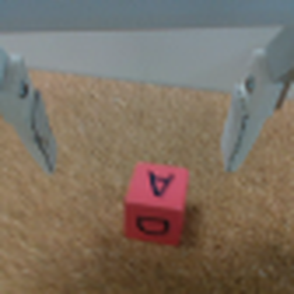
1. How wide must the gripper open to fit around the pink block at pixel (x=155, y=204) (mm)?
32
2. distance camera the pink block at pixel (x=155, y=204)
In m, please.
0.208
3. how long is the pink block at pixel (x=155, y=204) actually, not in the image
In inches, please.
1.7
